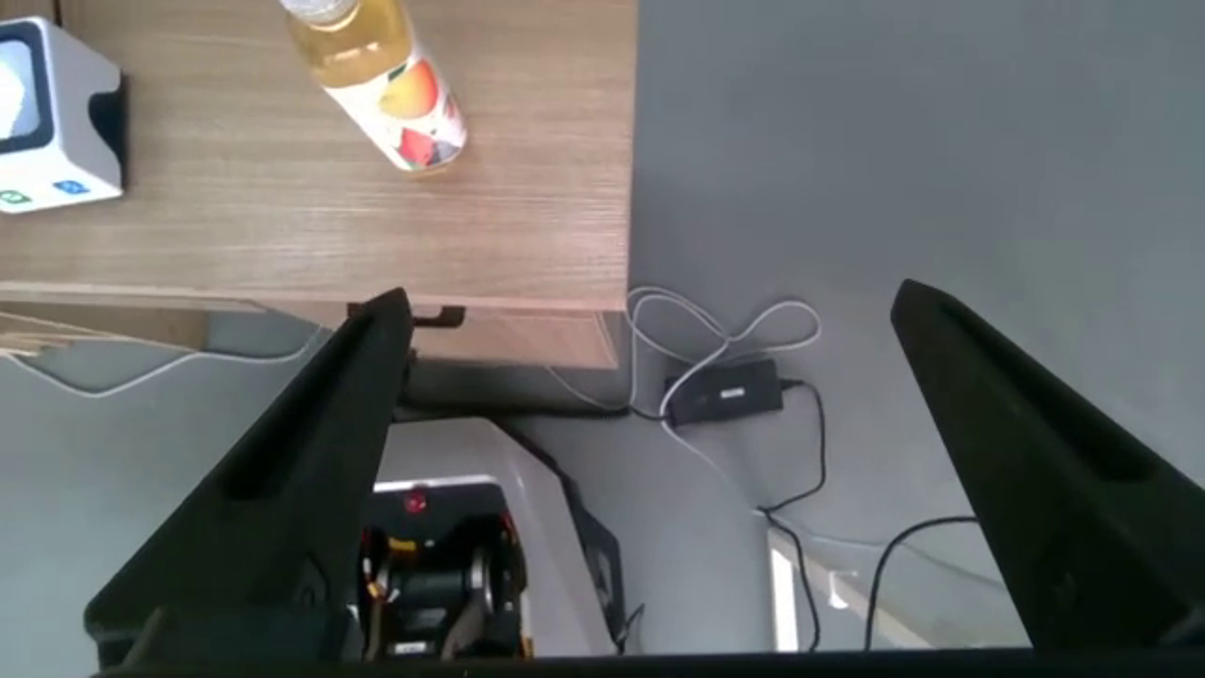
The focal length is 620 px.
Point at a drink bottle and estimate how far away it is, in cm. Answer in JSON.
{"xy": [371, 76], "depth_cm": 34.1}
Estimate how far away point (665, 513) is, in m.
1.167
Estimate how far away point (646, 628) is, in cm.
113.4
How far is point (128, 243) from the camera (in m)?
0.471
